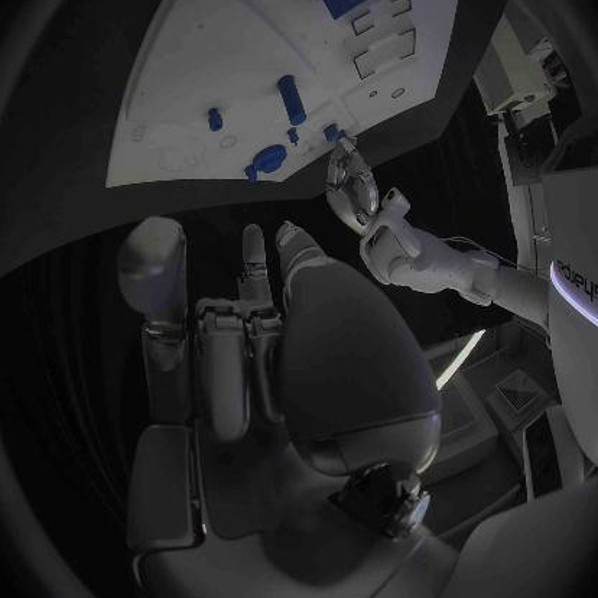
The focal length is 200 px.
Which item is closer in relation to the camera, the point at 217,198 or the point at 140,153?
the point at 140,153

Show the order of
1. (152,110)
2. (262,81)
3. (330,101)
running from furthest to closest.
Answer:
1. (330,101)
2. (262,81)
3. (152,110)

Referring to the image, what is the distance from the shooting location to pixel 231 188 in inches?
14.49

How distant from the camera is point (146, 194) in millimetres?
215

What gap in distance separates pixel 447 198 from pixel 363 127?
1.08 metres

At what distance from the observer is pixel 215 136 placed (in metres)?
0.19

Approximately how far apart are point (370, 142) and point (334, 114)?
228 mm

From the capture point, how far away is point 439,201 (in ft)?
3.13

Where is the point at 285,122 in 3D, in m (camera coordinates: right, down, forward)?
(-0.017, -0.187, 0.213)

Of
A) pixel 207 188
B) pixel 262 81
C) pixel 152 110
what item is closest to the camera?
pixel 152 110

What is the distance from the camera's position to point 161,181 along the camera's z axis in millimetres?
209

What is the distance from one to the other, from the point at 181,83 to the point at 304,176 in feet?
1.44

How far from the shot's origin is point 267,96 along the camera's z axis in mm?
149

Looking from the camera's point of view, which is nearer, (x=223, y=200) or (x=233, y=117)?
(x=233, y=117)

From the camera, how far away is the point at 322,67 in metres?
0.14

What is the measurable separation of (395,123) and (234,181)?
364 mm

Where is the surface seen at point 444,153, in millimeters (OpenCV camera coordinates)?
(916, -705, 876)

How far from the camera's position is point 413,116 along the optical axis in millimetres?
309

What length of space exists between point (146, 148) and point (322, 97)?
0.21 m

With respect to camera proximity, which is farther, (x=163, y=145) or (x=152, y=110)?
(x=163, y=145)

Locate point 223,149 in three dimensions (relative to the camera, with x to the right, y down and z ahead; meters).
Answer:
(-0.103, -0.162, 0.220)

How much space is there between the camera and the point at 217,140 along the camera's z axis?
0.646 feet
